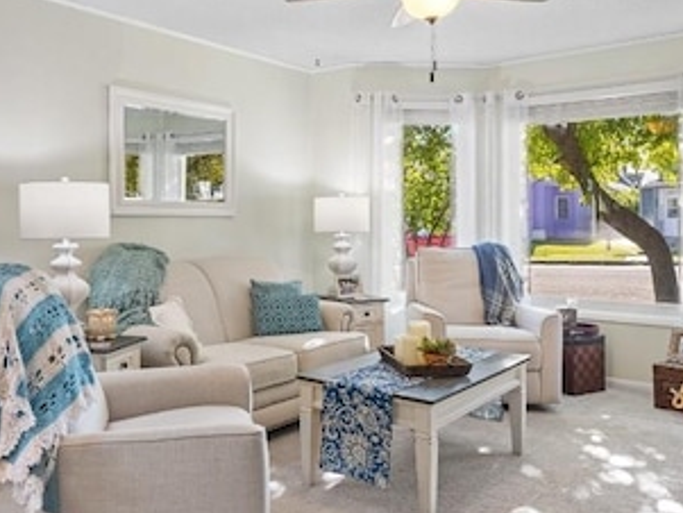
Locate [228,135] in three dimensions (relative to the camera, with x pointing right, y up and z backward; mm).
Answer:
(-831, 883, -5265)

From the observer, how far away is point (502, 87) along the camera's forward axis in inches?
234

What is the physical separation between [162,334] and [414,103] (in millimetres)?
3257

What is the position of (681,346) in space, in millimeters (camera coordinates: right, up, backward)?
(2172, -566, -5079)

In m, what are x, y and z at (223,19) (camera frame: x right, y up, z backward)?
(-0.74, 1.48, -4.50)

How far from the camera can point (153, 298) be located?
13.3 ft

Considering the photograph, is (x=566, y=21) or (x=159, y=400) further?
(x=566, y=21)

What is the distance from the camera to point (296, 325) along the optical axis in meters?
4.65

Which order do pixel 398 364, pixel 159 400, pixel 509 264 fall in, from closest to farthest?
pixel 159 400
pixel 398 364
pixel 509 264

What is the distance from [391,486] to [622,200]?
132 inches

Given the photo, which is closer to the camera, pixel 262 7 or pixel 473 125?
pixel 262 7

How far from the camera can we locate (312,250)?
19.9 feet

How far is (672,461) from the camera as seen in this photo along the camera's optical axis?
387 cm

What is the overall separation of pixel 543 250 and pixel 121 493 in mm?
4582

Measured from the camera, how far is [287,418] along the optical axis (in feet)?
13.6

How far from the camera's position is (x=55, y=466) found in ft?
6.36

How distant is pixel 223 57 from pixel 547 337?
9.49ft

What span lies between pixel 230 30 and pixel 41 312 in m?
3.19

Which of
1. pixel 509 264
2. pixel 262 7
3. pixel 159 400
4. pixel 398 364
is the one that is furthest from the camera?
pixel 509 264

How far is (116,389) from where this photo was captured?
2685mm

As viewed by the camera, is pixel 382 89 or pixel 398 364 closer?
pixel 398 364

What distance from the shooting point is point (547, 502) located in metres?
3.27

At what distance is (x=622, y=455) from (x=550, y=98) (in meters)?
2.87
